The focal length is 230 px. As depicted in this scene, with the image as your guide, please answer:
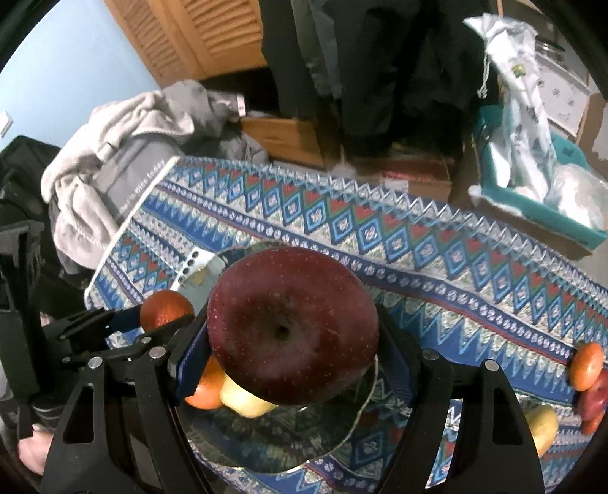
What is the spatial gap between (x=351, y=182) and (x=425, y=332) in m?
0.202

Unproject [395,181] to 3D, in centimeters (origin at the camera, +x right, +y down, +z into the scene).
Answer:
(26.4, -16.9, 55.6)

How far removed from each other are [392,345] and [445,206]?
0.753 feet

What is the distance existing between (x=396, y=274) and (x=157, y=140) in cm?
54.0

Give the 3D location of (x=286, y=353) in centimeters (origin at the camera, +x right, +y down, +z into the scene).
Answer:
(-0.3, 3.6, 7.4)

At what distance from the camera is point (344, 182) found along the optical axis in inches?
11.64

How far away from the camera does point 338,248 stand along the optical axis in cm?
27.3

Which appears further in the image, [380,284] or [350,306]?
[380,284]

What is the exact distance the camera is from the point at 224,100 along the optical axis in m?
0.712

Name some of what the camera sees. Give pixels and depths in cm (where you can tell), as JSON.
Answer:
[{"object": "dark red apple", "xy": [292, 327], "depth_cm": 7.5}, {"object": "teal bin", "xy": [540, 212]}, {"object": "yellow fruit", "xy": [542, 426]}]

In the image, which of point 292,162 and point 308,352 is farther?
point 292,162

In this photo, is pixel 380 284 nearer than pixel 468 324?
No

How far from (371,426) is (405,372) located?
15.5 cm

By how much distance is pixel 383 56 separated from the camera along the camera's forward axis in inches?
10.75

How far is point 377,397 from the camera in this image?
0.172m

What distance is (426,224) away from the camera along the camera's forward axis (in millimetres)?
239

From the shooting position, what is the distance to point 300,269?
7.9 cm

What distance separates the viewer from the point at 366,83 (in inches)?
12.63
